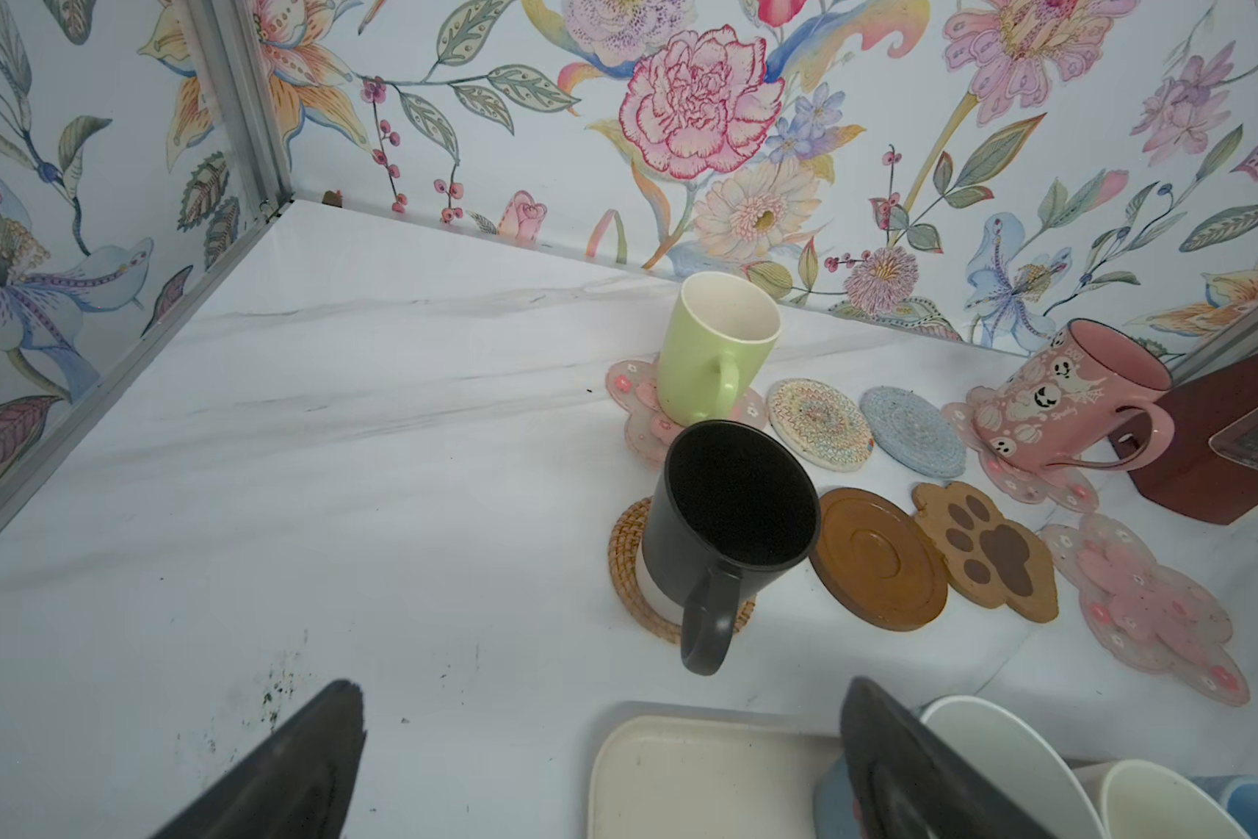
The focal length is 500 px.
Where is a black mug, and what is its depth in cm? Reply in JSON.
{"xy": [734, 512], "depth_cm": 31.7}
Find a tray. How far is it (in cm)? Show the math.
Location: (700, 787)
Edges: (589, 798), (811, 798)
Size in pixels = 811 − 589 = 222 px
Real size ≈ 12.6 cm
Distance = focal length × real size / size in pixels = 500 × 12.6 / 222 = 28.4 cm
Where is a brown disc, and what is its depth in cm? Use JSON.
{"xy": [876, 561], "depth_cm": 38.2}
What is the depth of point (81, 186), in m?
0.36
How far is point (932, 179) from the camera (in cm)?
54.8
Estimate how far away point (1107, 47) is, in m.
0.46
